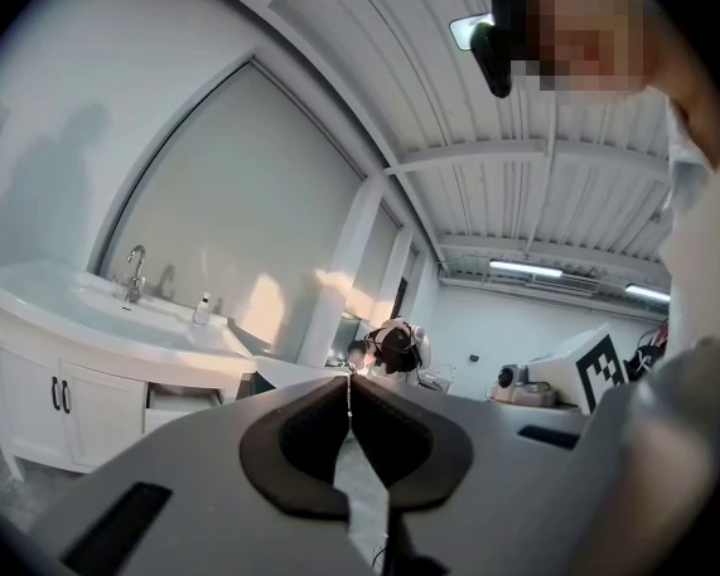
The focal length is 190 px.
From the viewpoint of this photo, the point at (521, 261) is 253 centimetres away.
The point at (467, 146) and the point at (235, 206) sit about 188 centimetres from each other.
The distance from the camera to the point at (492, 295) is 346 centimetres.
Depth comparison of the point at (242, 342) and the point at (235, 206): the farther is the point at (242, 342).
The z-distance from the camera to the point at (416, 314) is 304 centimetres.
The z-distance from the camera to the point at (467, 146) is 133 centimetres.
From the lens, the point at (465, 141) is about 136 centimetres away.
